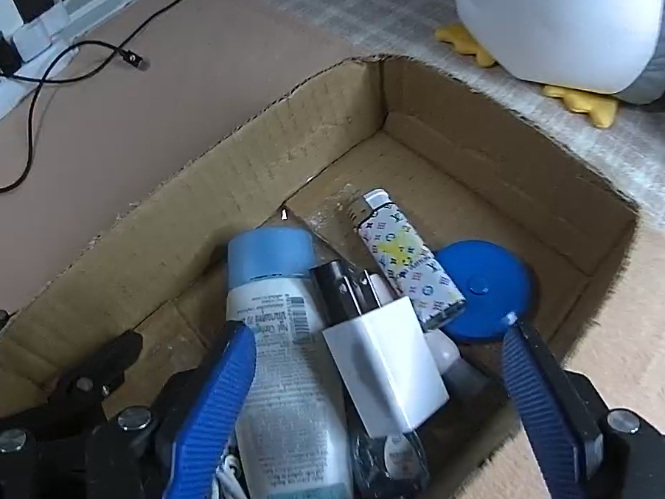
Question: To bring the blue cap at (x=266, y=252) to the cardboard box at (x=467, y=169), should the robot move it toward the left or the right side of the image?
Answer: Right.

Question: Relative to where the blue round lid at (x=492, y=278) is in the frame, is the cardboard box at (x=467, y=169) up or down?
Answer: Up.

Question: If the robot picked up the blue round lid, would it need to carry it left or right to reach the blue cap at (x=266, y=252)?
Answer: Left.

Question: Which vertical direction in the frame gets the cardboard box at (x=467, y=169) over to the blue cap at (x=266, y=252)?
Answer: Down.

